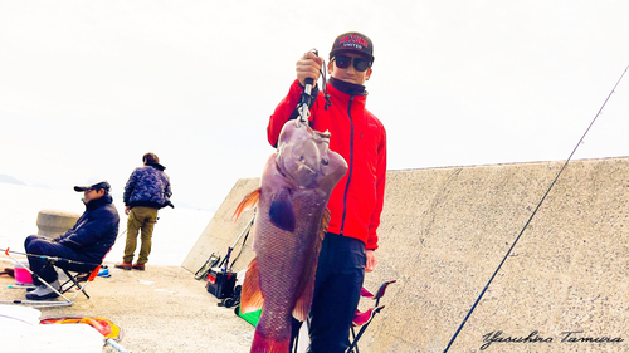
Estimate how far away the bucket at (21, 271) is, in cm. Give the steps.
Edges: (22, 260), (22, 284)
True size ≈ 35.8 cm
Apparent size = 284 - 260 = 24 px
Focal length ≈ 380 px
Distance from the camera = focal length · true size / apparent size = 380 · 35.8 / 24 = 566.8 cm
